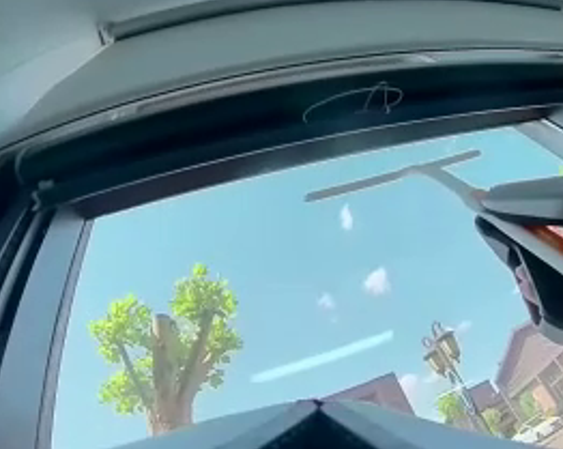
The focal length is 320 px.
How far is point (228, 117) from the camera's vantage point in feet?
1.02

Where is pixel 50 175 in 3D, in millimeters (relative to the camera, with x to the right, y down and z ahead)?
(-232, -52, 294)

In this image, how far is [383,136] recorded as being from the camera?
34.7cm

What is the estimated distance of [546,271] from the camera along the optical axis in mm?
174

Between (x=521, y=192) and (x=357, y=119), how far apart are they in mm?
181

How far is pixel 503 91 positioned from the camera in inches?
13.92

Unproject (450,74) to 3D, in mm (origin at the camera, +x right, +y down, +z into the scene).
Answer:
(198, -184, 342)

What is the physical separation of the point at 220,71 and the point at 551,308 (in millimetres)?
308

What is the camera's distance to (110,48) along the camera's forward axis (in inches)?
26.45

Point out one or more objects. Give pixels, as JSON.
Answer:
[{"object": "squeegee", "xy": [394, 172]}]

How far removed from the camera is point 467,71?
0.35 m

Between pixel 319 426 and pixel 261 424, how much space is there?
0.064ft

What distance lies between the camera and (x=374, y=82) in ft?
1.06

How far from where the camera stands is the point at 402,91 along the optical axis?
329 millimetres
